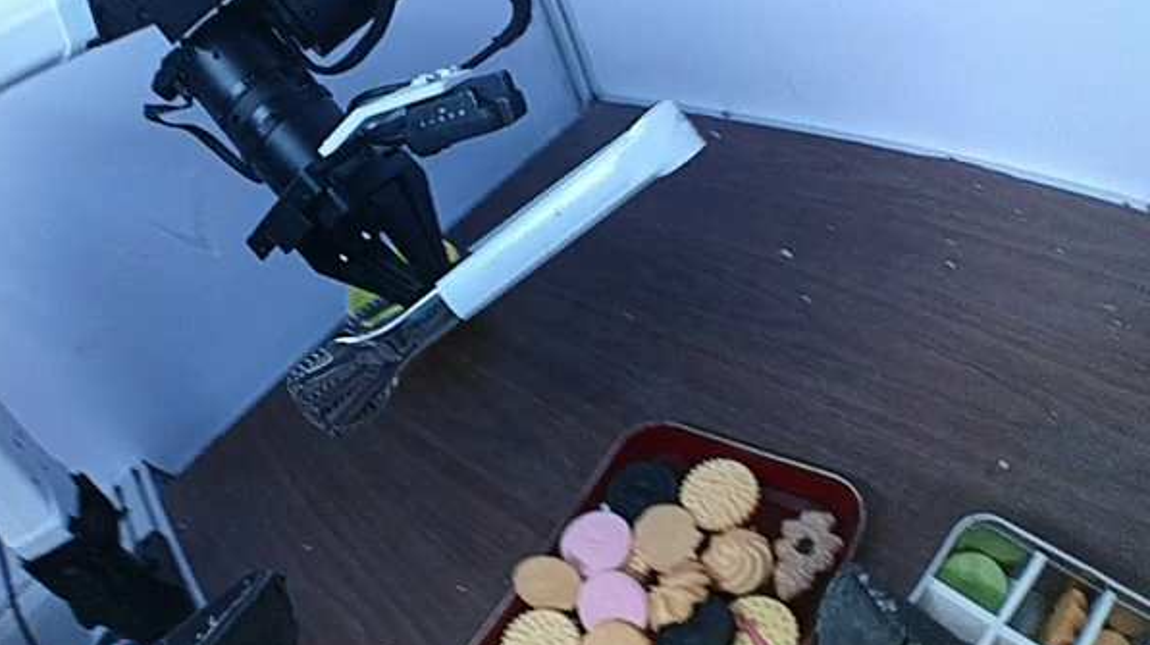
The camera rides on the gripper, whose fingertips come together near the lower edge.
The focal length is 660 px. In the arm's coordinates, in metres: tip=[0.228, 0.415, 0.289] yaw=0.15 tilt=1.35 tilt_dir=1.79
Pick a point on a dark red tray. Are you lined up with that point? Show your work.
Dark red tray: pixel (796, 486)
Going straight down, the gripper lands: below the picture
Gap right in the picture ≈ 0.064 m
Gap up in the picture ≈ 0.163 m
Picture right, in the arm's axes = (cos(yaw), sin(yaw)) = (cos(0.15), sin(0.15)) = (0.989, 0.149)
Picture up, in the arm's axes = (-sin(yaw), cos(yaw)) = (-0.149, 0.989)
Move = gap right × picture right + gap up × picture up = 0.064 × (0.989, 0.149) + 0.163 × (-0.149, 0.989) = (0.039, 0.171) m
New position = tip + move = (0.228, 0.415) + (0.039, 0.171) = (0.267, 0.586) m
Length of the move = √(0.039² + 0.171²) = 0.175 m
Lined up (within 0.02 m)? 0.175 ≥ 0.02, so no
